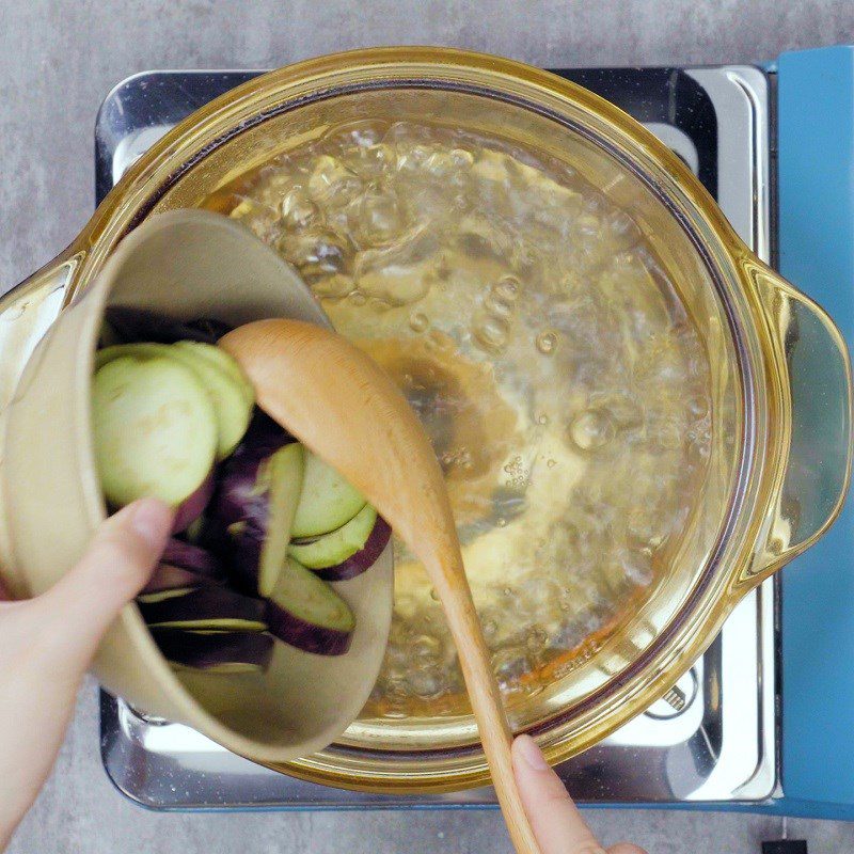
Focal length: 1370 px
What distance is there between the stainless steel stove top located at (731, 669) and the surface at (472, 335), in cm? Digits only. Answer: 16.0
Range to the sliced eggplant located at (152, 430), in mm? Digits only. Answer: 374
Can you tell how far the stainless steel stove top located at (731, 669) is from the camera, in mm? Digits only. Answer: 514
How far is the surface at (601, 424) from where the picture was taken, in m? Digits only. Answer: 0.486
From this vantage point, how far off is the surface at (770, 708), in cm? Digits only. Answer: 51.4
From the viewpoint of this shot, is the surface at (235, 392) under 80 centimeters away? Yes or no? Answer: Yes.
